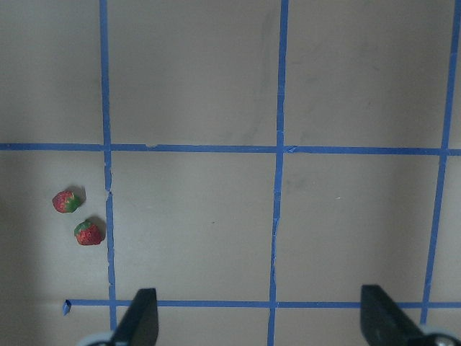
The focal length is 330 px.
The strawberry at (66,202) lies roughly 37.9 cm from the fingertips.
